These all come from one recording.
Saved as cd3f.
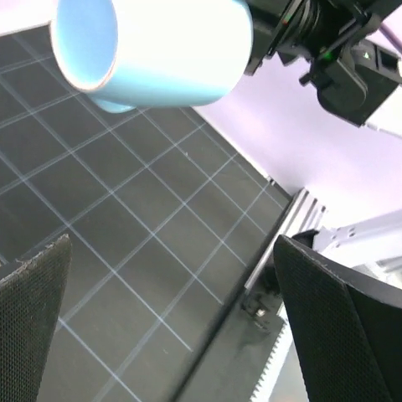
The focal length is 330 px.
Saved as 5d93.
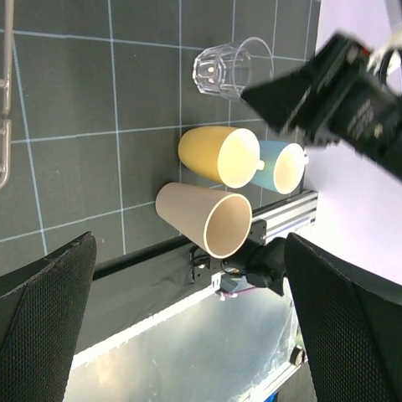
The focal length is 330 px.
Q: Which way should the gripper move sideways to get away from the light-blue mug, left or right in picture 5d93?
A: left
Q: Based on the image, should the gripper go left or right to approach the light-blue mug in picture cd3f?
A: left
